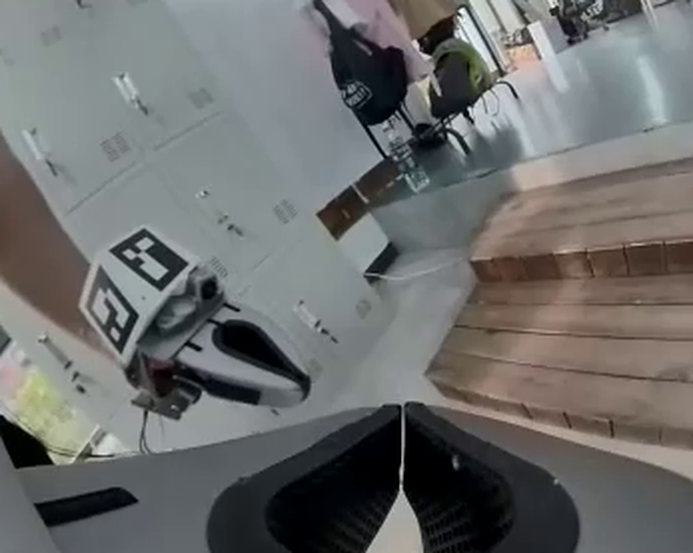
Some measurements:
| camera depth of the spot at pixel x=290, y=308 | 37.7in |
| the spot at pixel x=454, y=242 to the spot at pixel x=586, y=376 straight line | 35.3in |
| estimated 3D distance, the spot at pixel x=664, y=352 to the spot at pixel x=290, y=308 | 37.0in |
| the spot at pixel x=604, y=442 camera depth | 15.3in |
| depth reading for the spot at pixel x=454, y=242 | 49.6in |
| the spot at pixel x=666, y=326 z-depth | 14.3in |
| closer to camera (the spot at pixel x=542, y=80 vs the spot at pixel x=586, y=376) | the spot at pixel x=586, y=376 |
